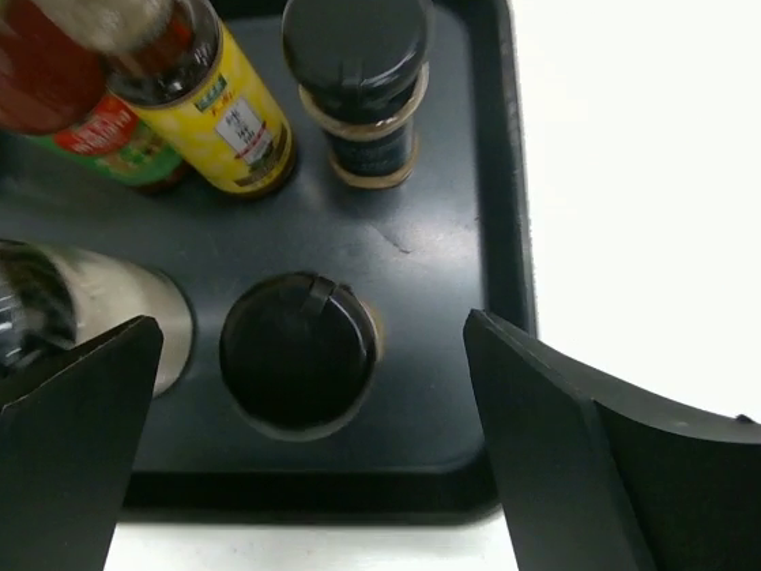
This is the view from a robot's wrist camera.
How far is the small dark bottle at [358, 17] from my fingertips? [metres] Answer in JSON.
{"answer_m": 0.084}
